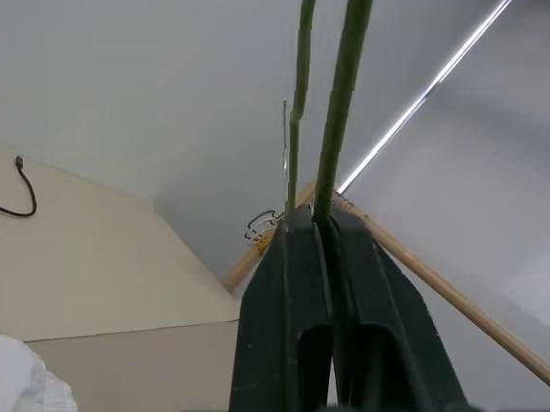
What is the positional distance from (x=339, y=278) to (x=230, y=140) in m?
0.897

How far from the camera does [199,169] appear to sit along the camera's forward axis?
0.932 meters

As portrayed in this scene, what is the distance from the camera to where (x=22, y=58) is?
52.6 centimetres

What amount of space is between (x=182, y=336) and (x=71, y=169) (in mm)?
384

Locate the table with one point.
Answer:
(97, 275)

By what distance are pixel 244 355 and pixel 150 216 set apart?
845 millimetres

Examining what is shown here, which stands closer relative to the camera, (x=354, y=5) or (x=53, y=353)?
(x=354, y=5)

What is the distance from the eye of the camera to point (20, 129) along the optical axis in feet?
1.914

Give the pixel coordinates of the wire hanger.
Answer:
[341,92]

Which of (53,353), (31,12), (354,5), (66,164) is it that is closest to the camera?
(354,5)

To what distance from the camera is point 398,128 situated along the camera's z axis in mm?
1526

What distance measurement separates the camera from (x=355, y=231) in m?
0.078

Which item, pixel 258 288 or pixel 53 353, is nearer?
pixel 258 288

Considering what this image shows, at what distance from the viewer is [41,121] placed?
598mm

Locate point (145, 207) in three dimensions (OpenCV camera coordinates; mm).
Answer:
(-303, 4, 885)

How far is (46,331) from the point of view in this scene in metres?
0.356

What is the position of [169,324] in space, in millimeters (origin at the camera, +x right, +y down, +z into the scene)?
(-148, 167, 532)

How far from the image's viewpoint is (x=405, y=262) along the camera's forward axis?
0.762 m

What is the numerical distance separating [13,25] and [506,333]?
3.119ft
